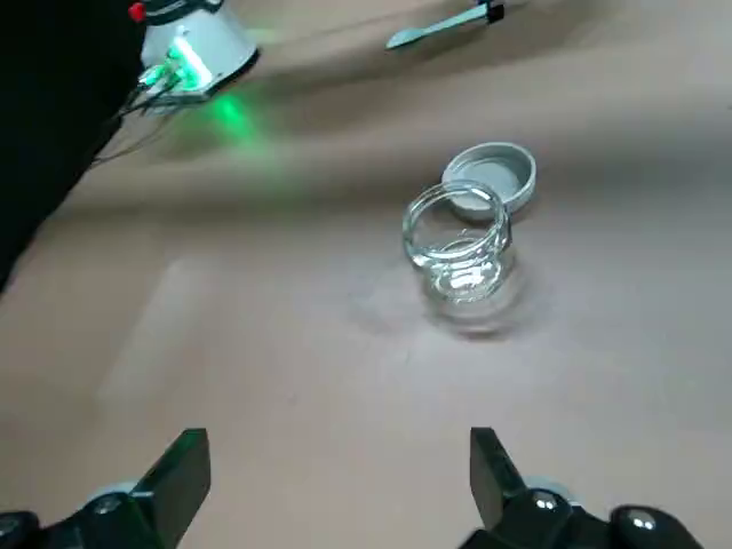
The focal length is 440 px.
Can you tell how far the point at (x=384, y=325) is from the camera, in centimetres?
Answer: 38.0 centimetres.
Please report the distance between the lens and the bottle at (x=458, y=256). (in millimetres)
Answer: 341 millimetres.
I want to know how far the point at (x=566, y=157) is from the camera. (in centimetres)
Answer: 41.4 centimetres.
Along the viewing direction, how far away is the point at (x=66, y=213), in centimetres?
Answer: 70.5 centimetres.
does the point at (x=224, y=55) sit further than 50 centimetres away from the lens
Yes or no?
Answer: Yes.
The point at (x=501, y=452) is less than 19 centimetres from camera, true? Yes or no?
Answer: Yes.
